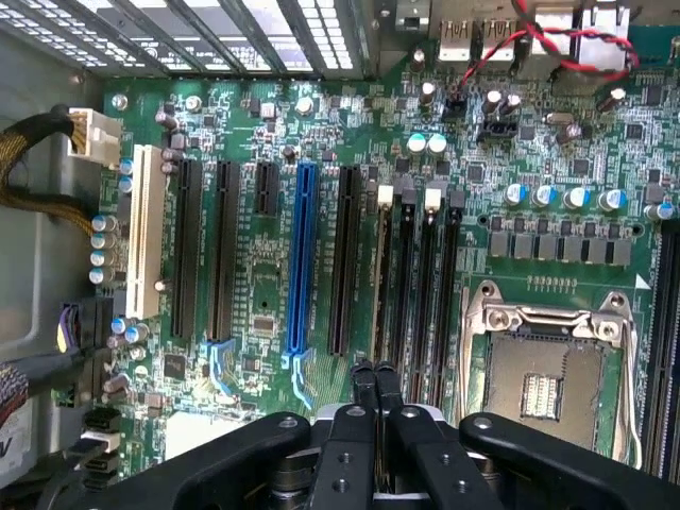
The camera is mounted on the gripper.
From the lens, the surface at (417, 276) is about 7.8 in away.
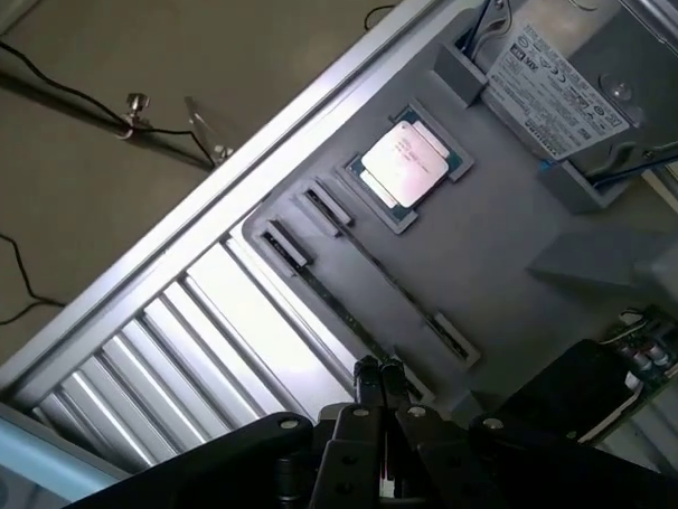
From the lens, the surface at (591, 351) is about 9.0 in away.
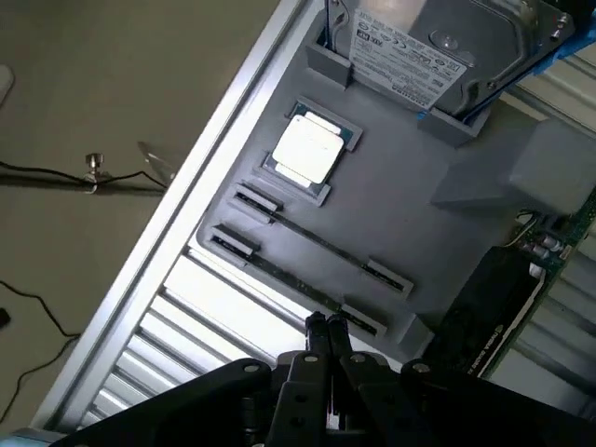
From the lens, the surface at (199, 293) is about 11.7 in away.
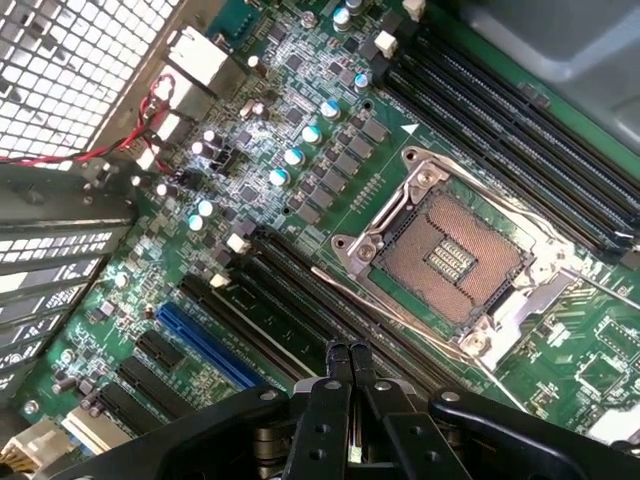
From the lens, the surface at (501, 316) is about 7.4 in away.
